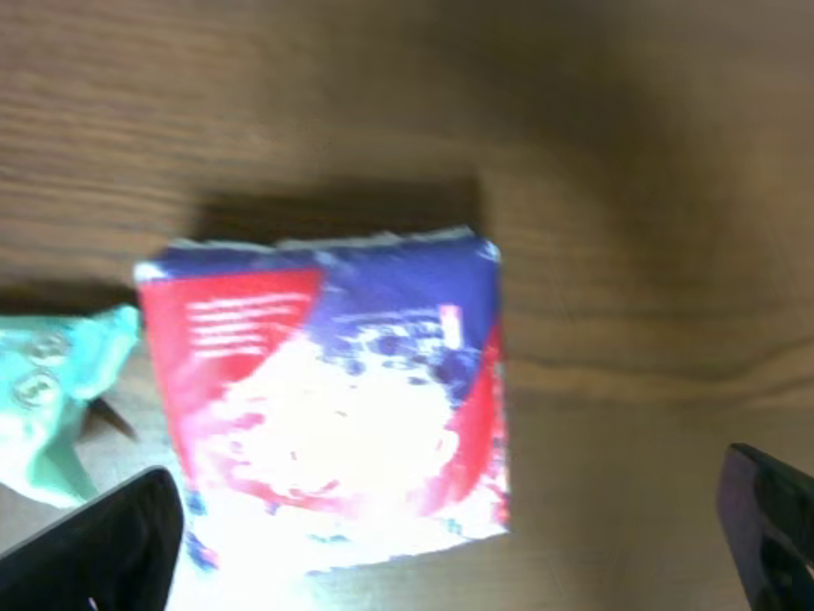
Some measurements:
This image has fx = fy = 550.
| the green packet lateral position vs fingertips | 15cm to the left. |
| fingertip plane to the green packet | 9cm. |
